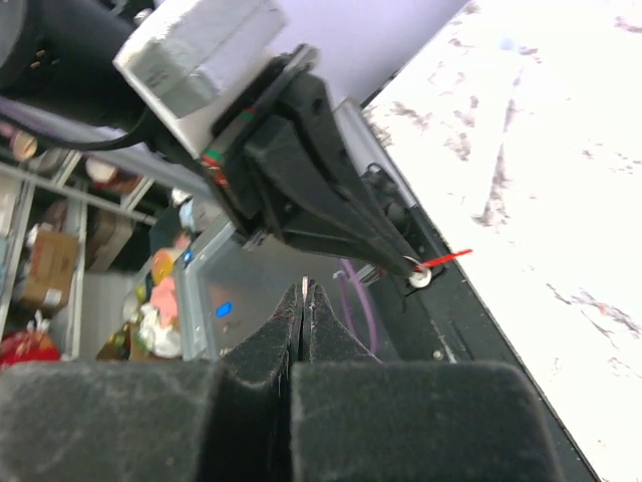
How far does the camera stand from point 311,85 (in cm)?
17.1

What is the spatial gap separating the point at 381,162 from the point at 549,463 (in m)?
0.621

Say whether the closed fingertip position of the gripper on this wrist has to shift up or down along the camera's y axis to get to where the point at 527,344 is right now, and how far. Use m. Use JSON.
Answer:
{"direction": "down", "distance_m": 0.088}

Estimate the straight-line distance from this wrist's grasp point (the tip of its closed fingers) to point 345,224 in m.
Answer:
0.064

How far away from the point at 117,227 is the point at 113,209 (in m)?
0.112

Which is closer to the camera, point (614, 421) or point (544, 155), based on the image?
point (614, 421)

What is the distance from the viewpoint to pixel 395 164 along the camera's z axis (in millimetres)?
607

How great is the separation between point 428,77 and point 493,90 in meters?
0.124

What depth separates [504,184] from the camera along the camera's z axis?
0.483 meters

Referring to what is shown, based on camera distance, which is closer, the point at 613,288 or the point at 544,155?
the point at 613,288

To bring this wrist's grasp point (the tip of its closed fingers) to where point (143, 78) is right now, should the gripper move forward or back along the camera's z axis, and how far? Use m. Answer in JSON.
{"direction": "back", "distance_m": 0.025}

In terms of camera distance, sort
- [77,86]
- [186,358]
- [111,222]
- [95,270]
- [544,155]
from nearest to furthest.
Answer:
[77,86] → [544,155] → [186,358] → [111,222] → [95,270]

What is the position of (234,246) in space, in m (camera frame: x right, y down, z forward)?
(-0.188, 0.007, 0.831)

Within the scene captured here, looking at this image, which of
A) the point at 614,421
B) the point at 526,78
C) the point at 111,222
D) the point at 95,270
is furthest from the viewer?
the point at 95,270

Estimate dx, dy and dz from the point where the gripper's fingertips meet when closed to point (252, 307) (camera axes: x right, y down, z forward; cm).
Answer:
(-12.7, 10.0, 58.4)

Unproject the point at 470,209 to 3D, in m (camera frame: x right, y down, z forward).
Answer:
(0.187, -0.043, 0.500)

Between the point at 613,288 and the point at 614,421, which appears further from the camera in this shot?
the point at 613,288

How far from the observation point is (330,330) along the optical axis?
0.327 feet

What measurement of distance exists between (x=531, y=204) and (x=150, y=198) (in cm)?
236.6

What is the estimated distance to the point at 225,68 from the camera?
0.116 metres

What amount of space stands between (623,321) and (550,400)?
0.102 metres

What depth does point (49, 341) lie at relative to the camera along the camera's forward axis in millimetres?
1649

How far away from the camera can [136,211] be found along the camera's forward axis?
2.451 metres

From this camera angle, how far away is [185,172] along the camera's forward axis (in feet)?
2.201

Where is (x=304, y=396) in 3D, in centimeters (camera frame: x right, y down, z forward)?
(-0.2, 1.4, 3.5)

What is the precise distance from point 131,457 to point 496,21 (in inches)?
26.77

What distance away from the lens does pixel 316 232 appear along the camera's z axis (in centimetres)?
22.3
